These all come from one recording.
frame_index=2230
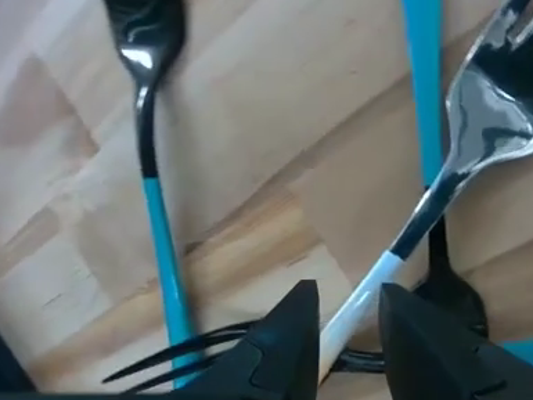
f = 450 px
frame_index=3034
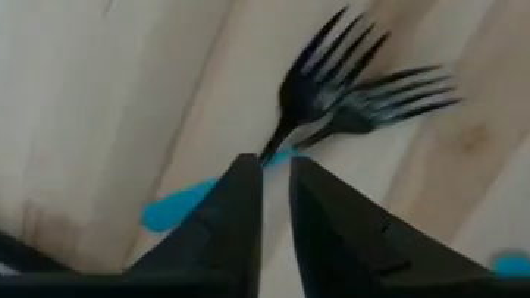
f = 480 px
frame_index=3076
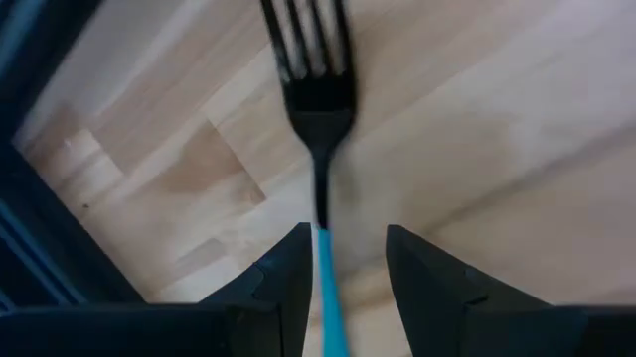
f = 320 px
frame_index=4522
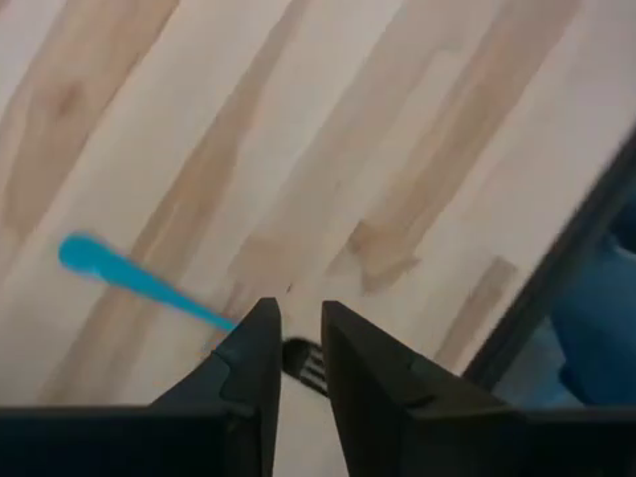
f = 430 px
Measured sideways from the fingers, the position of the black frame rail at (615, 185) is 17.8 centimetres right.
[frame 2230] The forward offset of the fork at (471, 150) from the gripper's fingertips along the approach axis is 0.8 centimetres.
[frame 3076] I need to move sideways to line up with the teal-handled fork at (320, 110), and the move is 1.0 centimetres left.
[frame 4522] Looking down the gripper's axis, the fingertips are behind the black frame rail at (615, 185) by 12.7 centimetres.
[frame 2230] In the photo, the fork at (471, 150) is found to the right of the gripper.
